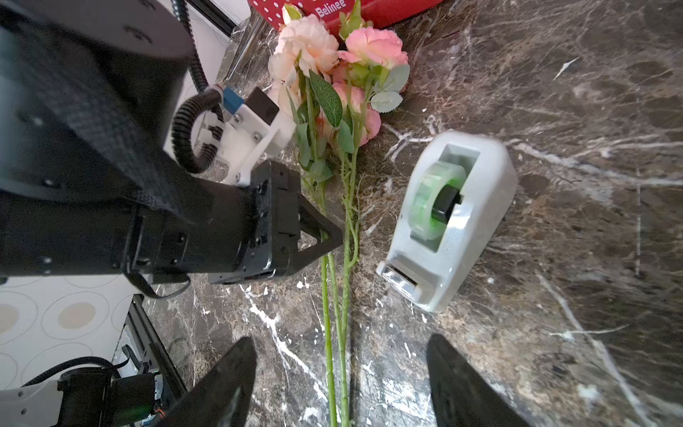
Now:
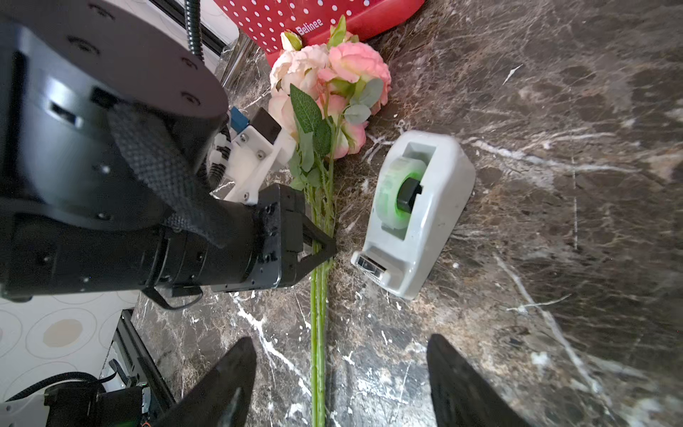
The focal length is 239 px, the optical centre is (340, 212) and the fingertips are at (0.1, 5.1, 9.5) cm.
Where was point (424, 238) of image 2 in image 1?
[461, 250]
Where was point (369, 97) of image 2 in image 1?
[394, 84]
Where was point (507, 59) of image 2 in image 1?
[559, 50]
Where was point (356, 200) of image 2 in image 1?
[378, 201]
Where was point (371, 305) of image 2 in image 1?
[394, 314]
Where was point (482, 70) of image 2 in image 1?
[528, 63]
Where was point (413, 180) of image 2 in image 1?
[451, 188]
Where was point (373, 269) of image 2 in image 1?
[401, 281]
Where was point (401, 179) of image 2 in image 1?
[439, 187]
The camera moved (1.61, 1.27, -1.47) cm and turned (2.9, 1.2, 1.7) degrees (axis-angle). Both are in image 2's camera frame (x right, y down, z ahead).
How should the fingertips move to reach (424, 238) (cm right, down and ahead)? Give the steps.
Same point in image 1: (461, 250)
Lens distortion: small
Without the rotation = (461, 250) rotated by (-2.9, -1.2, -1.7) degrees = (457, 259)
Disparity in x = 457 - 424 = 33 px
Pixels from centre = 457 - 340 = 117 px
Depth = (focal length × move right - pixels from centre × move ahead) / disparity = (239 × 1.61 - 117 × (-1.47)) / 33 = (384.79 - (-171.99)) / 33 = 556.78 / 33 = 16.9 cm
Right of the camera ≈ 6.0 cm
Down from the camera ≈ 1.7 cm
From the fingertips = (right, down, depth) - fingertips = (6.0, 1.7, 16.9) - (0.1, 5.1, 9.5) = (5.9, -3.4, 7.4) cm
Between the fingers? no
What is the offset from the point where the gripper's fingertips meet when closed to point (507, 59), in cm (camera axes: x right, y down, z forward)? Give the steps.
Same point in image 1: (559, 50)
Lens distortion: small
Without the rotation = (559, 50) rotated by (-2.9, -1.2, -1.7) degrees = (539, 64)
Disparity in x = 539 - 507 = 32 px
Pixels from centre = 539 - 340 = 199 px
Depth = (focal length × move right - pixels from centre × move ahead) / disparity = (239 × 1.61 - 199 × (-1.47)) / 32 = (384.79 - (-292.53)) / 32 = 677.32 / 32 = 21.2 cm
Right of the camera ≈ 14.8 cm
Down from the camera ≈ -12.7 cm
From the fingertips = (right, down, depth) - fingertips = (14.8, -12.7, 21.2) - (0.1, 5.1, 9.5) = (14.7, -17.8, 11.7) cm
Between the fingers? no
